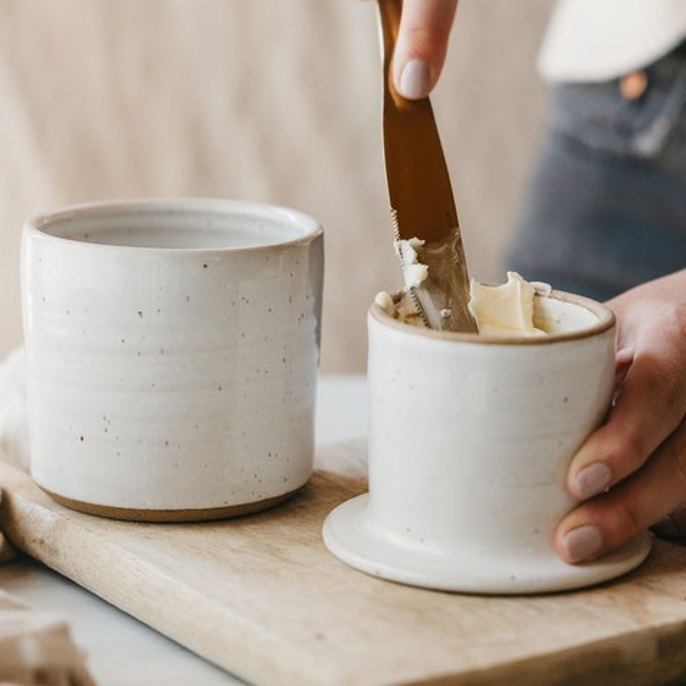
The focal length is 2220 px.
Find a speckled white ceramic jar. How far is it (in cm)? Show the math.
Location: (171, 354)
Edges: (157, 518), (186, 199)
Size in the image = √((186 - 157)² + (518 - 199)²) = 320 px
Physical size ≈ 10.7 cm
Depth = focal length × physical size / size in the image = 2220 × 10.7 / 320 = 74.2 cm
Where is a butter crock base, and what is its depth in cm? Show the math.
Location: (462, 565)
Edges: (324, 542), (637, 565)
Size in the image = √((637 - 324)² + (565 - 542)²) = 314 px
Physical size ≈ 9.7 cm
Depth = focal length × physical size / size in the image = 2220 × 9.7 / 314 = 68.6 cm
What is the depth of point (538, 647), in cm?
64.2
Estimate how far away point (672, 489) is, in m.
0.712
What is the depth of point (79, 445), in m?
0.744
